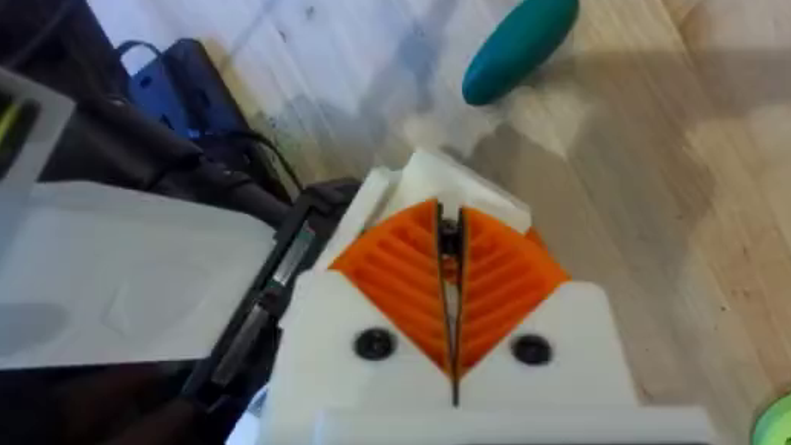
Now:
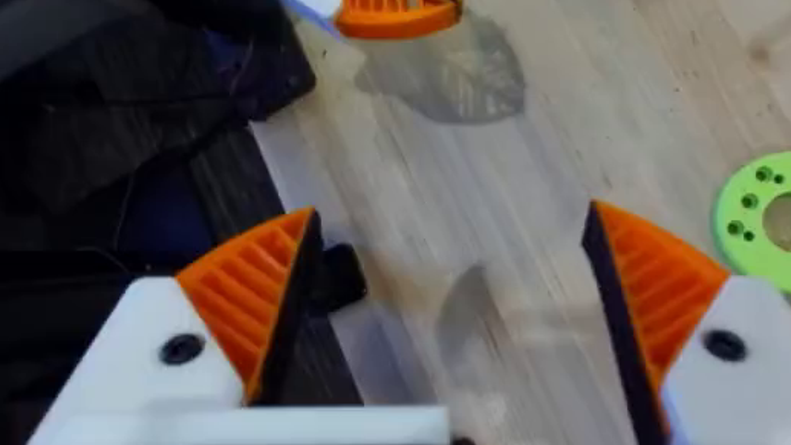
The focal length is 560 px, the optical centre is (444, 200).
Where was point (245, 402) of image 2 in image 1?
on the gripper
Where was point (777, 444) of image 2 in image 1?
out of view
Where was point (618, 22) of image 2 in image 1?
[664, 227]
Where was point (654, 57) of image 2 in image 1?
[701, 270]
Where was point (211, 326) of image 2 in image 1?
on the gripper
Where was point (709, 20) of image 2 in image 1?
[766, 236]
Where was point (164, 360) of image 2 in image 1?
on the gripper
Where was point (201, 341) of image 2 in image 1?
on the gripper
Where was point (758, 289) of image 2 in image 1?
on the gripper
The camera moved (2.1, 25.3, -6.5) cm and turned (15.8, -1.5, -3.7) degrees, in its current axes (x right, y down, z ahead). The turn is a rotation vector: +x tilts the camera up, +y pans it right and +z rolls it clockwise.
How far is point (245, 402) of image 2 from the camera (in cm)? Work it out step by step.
Same point in image 1: it moves with the camera, so can't triangulate
Estimated depth ≈ 10.7 cm
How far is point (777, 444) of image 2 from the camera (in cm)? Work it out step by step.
Same point in image 1: out of view, so can't triangulate
Estimated depth ≈ 9.9 cm
